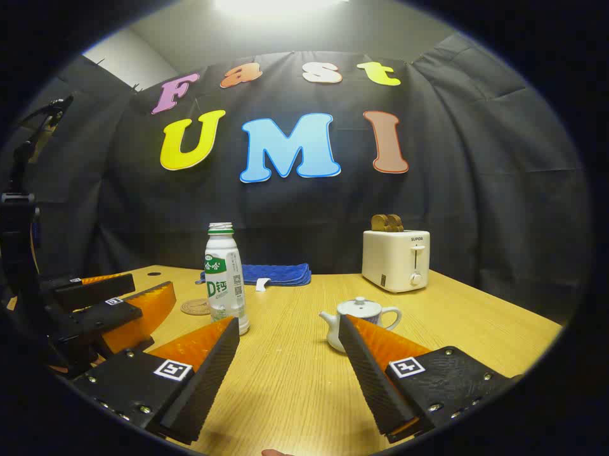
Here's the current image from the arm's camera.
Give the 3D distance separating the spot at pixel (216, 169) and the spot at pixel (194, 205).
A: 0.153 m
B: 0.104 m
A
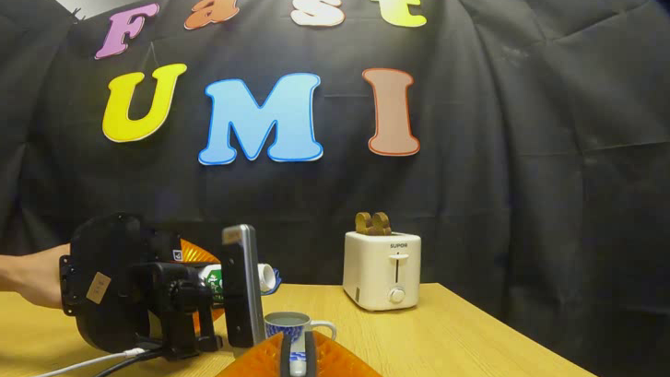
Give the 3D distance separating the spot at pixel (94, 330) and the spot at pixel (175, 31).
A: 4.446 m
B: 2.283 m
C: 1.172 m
C
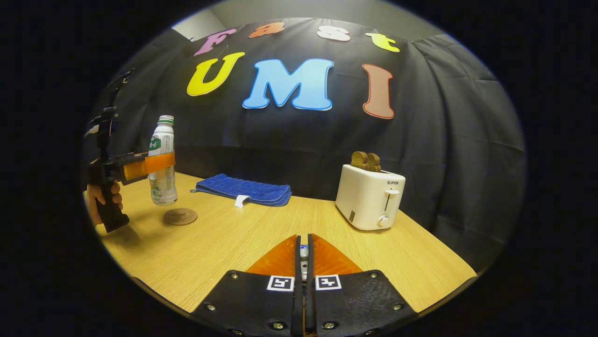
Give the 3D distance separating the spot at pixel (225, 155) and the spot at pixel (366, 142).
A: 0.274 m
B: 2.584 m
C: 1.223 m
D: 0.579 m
D
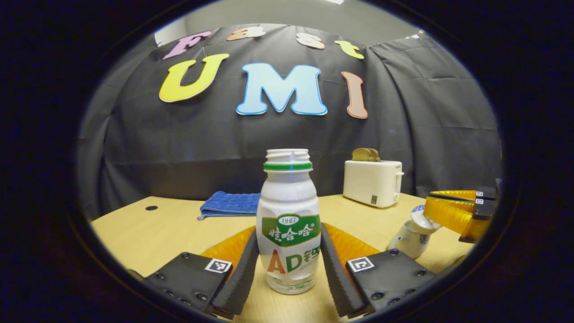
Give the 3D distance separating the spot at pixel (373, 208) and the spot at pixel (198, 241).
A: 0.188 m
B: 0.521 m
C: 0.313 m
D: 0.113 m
B
